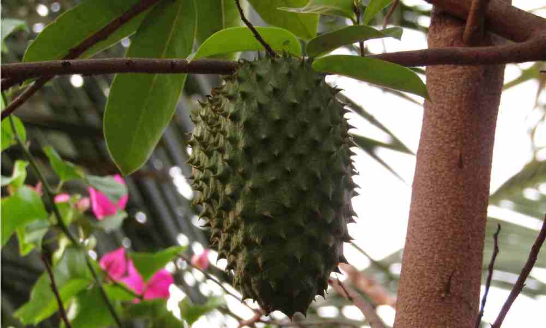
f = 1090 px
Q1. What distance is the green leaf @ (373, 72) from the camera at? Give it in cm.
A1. From the lens, the green leaf @ (373, 72) is about 75.3 cm away.

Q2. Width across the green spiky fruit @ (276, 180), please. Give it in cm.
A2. For the green spiky fruit @ (276, 180), the width is 11.2 cm.

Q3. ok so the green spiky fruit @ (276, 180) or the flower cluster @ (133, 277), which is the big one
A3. Looking at the green spiky fruit @ (276, 180) and the flower cluster @ (133, 277), the one that is larger in reality is the green spiky fruit.

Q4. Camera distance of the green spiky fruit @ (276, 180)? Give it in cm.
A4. From the lens, the green spiky fruit @ (276, 180) is about 74.4 cm away.

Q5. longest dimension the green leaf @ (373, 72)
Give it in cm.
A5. Taking its longest dimension, the green leaf @ (373, 72) measures about 7.7 cm.

